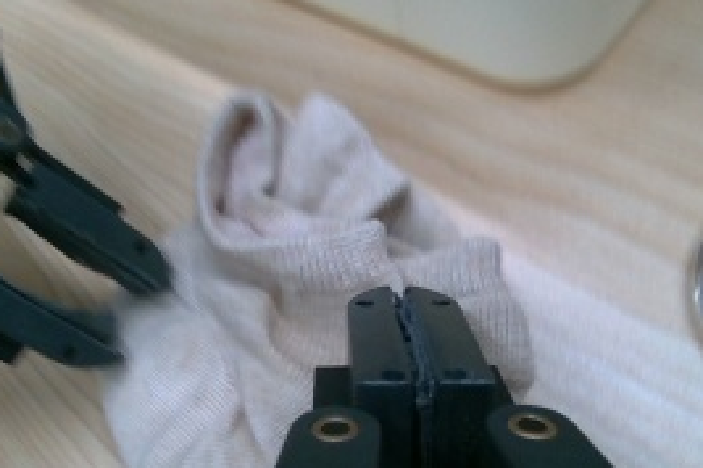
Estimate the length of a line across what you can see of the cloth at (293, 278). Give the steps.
Real size ≈ 7.8 cm
Edge pixels: (126, 347), (445, 217)
Size in pixels = √((445 - 126)² + (347 - 217)²) = 344 px
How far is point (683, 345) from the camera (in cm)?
13.2
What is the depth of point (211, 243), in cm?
12.2
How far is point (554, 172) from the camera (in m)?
0.16
